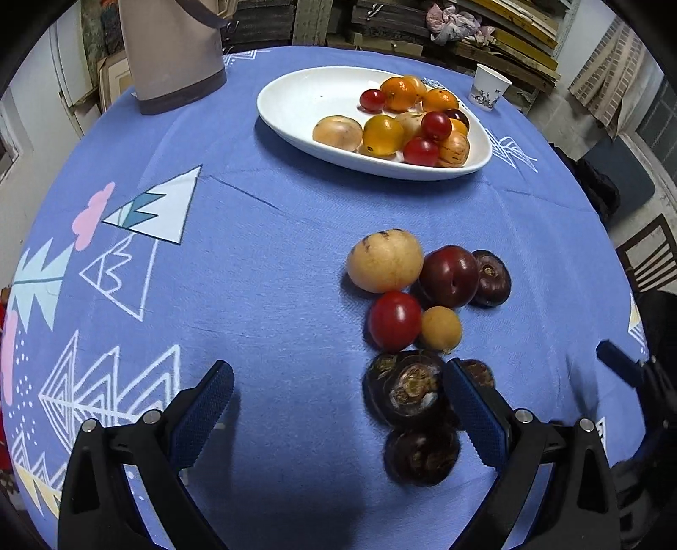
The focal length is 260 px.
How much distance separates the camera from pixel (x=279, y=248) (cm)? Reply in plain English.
Relative to the camera, pixel (x=279, y=248) sits at a depth of 17.3 cm.
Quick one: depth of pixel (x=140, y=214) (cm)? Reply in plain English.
From the lens, pixel (x=140, y=214) is about 17.4 cm away.
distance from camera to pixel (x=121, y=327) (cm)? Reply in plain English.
In this image, the depth of pixel (x=121, y=327) is roughly 13.4 cm.
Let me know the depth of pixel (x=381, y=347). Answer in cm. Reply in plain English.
The depth of pixel (x=381, y=347) is 14.0 cm.
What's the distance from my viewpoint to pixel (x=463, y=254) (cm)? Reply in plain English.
From the lens, pixel (x=463, y=254) is about 14.4 cm away.
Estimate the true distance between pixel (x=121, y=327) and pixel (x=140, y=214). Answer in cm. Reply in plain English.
Going straight from pixel (x=121, y=327) to pixel (x=140, y=214) covers 10.4 cm.
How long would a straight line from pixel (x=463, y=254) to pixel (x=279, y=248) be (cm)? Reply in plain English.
The distance from pixel (x=463, y=254) to pixel (x=279, y=248) is 12.0 cm.
